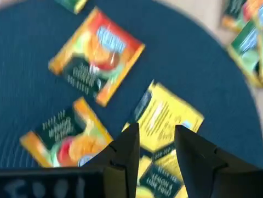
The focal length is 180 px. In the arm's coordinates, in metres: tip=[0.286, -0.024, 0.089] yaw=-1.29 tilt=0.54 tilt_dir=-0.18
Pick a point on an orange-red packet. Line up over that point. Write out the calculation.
Orange-red packet: pixel (97, 55)
Going straight down, the gripper lands at: (133, 128)
Error right in the picture ≈ -0.039 m
Error up in the picture ≈ 0.075 m
Picture right, in the arm's axes = (cos(yaw), sin(yaw)) = (cos(-1.29), sin(-1.29)) = (0.277, -0.961)
Picture up, in the arm's axes = (-sin(yaw), cos(yaw)) = (0.961, 0.277)
Move = error right · picture right + error up · picture up = -0.039 · (0.277, -0.961) + 0.075 · (0.961, 0.277) = (0.061, 0.058) m
Target = tip + move = (0.286, -0.024) + (0.061, 0.058) = (0.347, 0.034) m
Distance to move = √(0.061² + 0.058²) = 0.084 m
Lined up to begin with (within 0.02 m)? 0.084 ≥ 0.02, so no
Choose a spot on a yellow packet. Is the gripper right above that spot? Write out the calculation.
Yellow packet: pixel (167, 118)
Going straight down, the gripper lands at: (133, 128)
Error right in the picture ≈ 0.038 m
Error up in the picture ≈ 0.011 m
Picture right, in the arm's axes = (cos(yaw), sin(yaw)) = (cos(-1.29), sin(-1.29)) = (0.277, -0.961)
Picture up, in the arm's axes = (-sin(yaw), cos(yaw)) = (0.961, 0.277)
Move = error right · picture right + error up · picture up = 0.038 · (0.277, -0.961) + 0.011 · (0.961, 0.277) = (0.021, -0.033) m
Target = tip + move = (0.286, -0.024) + (0.021, -0.033) = (0.307, -0.057) m
Distance to move = √(0.021² + (-0.033)²) = 0.039 m
Lined up (within 0.02 m)? 0.039 ≥ 0.02, so no
